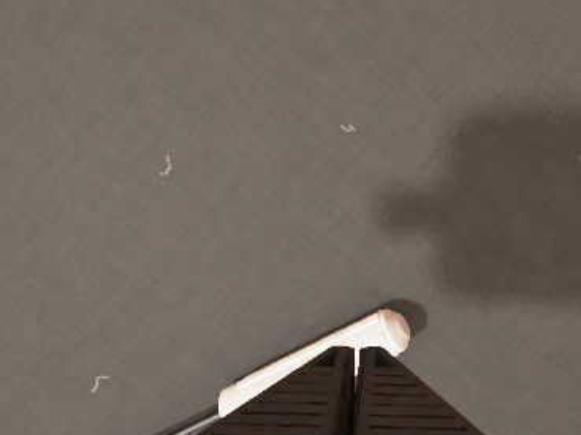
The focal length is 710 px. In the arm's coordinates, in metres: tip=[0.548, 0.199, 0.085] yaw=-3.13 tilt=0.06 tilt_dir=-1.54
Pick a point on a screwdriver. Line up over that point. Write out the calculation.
Screwdriver: at (356, 334)
Where the gripper would land: (371, 243)
Gap right in the image ≈ -0.004 m
Gap up in the image ≈ -0.024 m
Image right, in the arm's axes = (cos(yaw), sin(yaw)) = (cos(-3.13), sin(-3.13)) = (-1.000, -0.012)
Image up, in the arm's axes = (-sin(yaw), cos(yaw)) = (0.012, -1.000)
Move = gap right · image right + gap up · image up = -0.004 · (-1.000, -0.012) + (-0.024) · (0.012, -1.000) = (0.004, 0.024) m
Target = tip + move = (0.548, 0.199) + (0.004, 0.024) = (0.552, 0.223) m
Distance to move = √(0.004² + 0.024²) = 0.024 m
Lined up before the move (within 0.02 m)? 0.024 ≥ 0.02, so no
